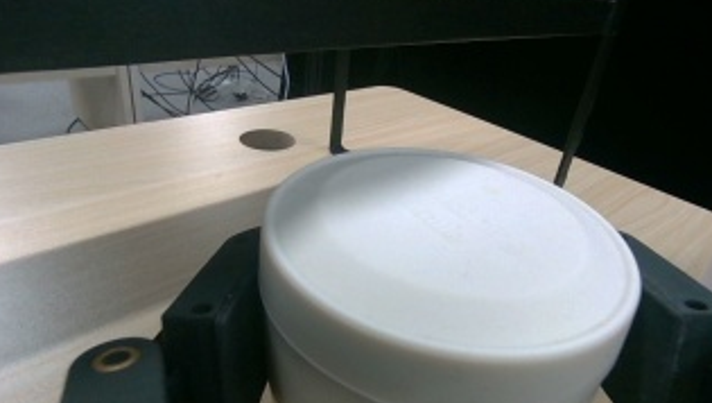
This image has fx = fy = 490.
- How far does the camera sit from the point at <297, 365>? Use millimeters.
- Approx. 67mm
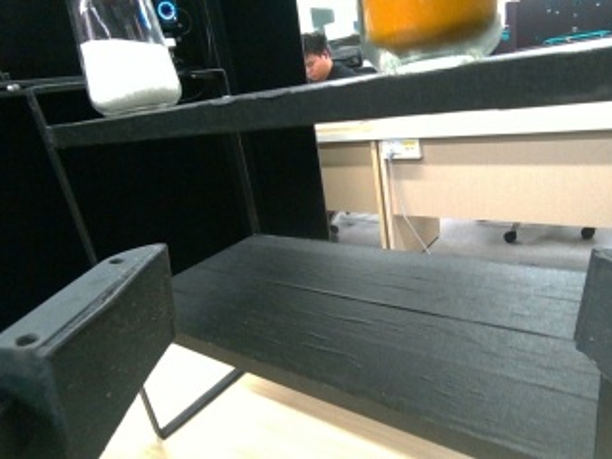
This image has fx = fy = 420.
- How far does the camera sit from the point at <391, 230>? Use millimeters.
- Approx. 1621mm
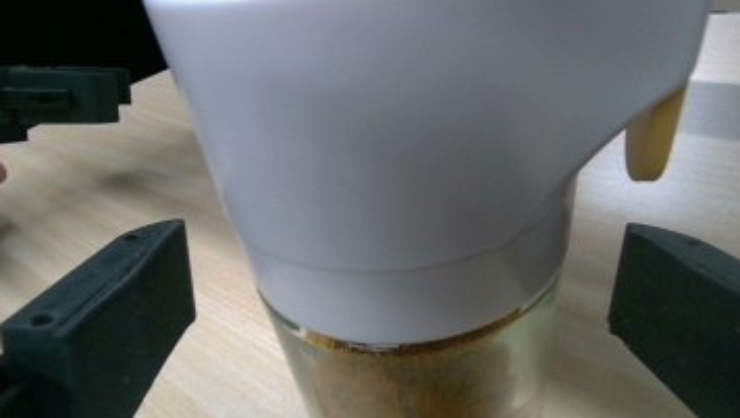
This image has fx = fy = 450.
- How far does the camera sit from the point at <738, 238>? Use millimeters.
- Approx. 147mm
